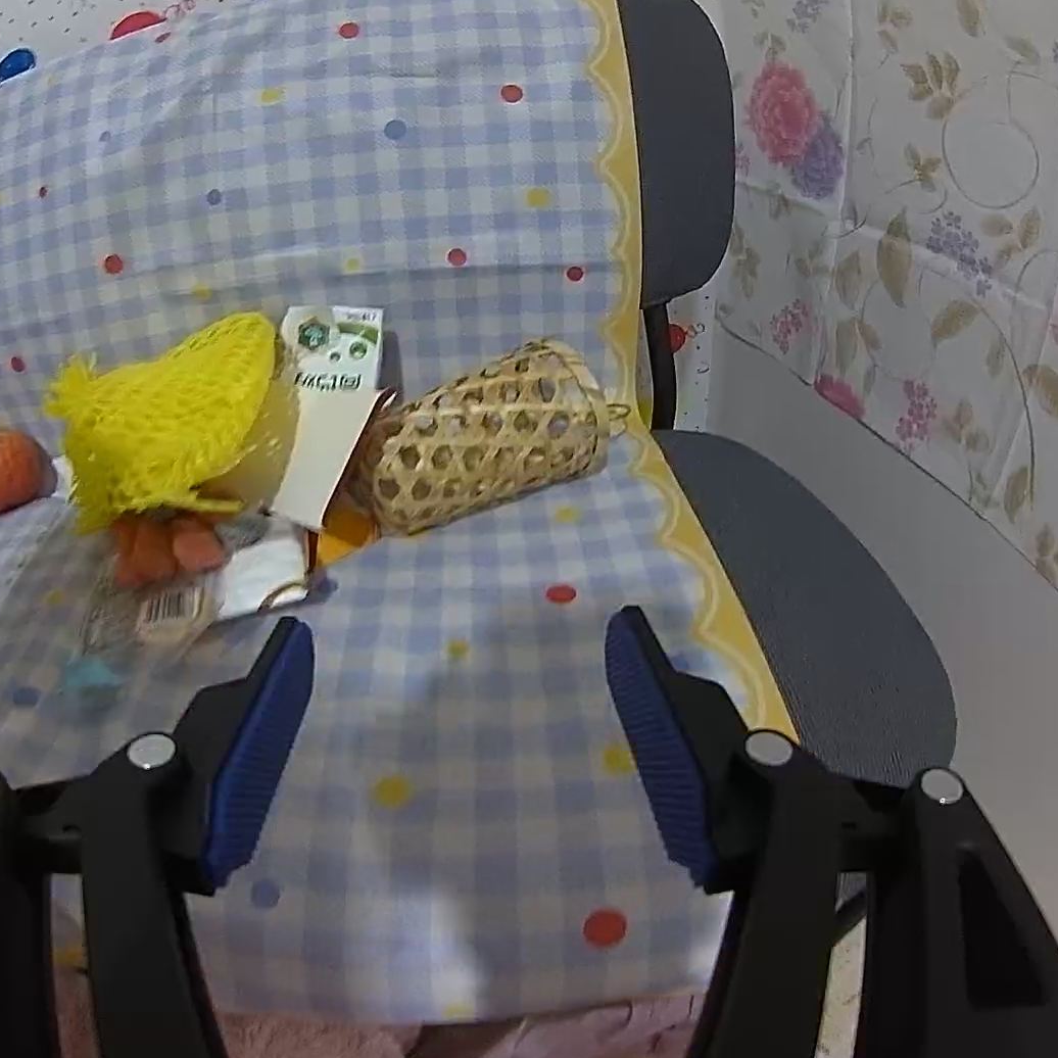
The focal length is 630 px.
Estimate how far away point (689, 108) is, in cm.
36.7
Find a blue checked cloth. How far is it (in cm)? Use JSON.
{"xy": [460, 853], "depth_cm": 19.8}
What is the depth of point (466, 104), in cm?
37.3
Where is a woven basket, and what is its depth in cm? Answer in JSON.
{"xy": [522, 425], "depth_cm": 34.7}
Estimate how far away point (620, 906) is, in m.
0.176
